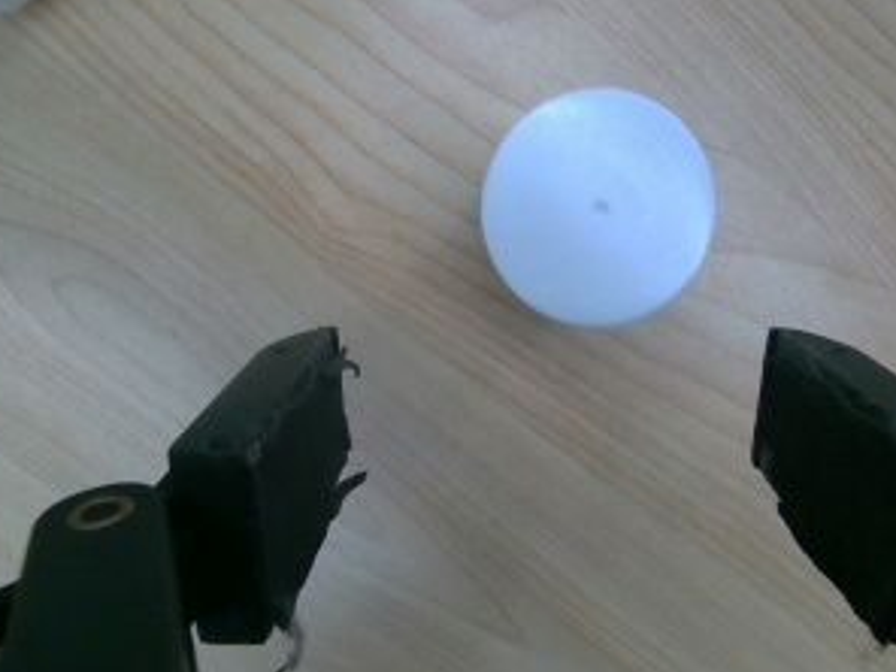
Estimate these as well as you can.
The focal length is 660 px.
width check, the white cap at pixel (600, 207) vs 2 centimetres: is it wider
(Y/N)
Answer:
Y
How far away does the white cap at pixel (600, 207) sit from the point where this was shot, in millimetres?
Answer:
about 110 millimetres
